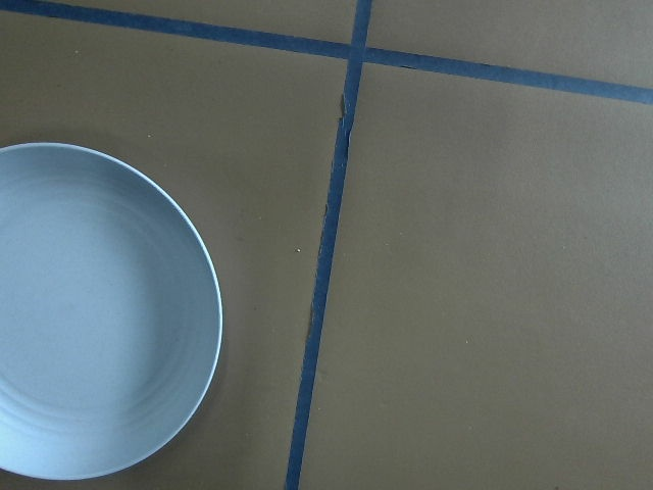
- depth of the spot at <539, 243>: 333 mm.
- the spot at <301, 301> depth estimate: 338 mm.
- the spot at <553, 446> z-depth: 346 mm.
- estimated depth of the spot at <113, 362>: 336 mm.
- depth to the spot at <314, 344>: 341 mm.
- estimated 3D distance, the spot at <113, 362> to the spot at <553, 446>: 325 mm.
